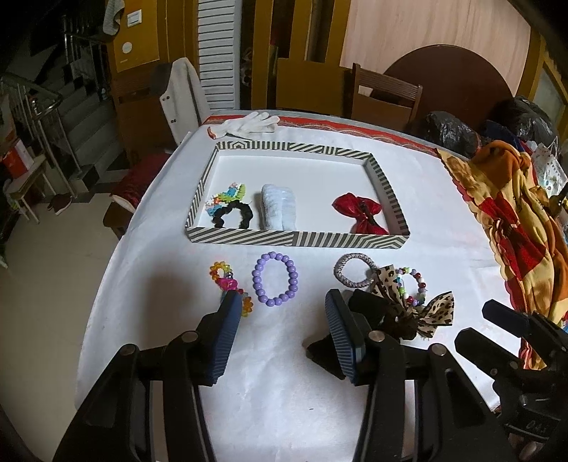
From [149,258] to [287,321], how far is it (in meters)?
0.214

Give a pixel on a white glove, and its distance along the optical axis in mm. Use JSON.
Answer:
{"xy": [248, 124], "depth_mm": 511}

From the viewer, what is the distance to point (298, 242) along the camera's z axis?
30.0 cm

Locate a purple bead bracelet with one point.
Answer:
(275, 283)

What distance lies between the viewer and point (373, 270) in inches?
11.60

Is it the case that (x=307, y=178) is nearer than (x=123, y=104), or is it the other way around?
(x=307, y=178)

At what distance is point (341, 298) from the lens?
0.109 meters

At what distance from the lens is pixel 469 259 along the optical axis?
1.066 feet

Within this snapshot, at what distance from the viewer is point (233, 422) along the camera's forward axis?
169 millimetres

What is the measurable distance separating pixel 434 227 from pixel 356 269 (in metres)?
0.219

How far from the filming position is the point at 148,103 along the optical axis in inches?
28.85

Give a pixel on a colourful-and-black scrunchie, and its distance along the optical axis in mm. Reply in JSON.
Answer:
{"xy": [225, 210], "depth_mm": 323}

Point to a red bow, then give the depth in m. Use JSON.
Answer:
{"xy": [361, 213], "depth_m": 0.343}

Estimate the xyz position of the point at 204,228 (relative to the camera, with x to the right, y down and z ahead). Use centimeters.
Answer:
(-10.4, -1.3, 27.1)

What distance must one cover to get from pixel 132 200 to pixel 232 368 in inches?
34.27

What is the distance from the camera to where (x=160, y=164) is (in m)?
0.926

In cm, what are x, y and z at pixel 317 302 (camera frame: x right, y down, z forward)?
(4.1, 8.0, 26.3)

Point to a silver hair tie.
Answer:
(353, 275)

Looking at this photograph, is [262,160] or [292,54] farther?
[292,54]

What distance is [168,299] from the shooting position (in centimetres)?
24.5

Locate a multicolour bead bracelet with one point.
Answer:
[227, 280]

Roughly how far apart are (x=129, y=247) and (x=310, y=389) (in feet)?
1.065
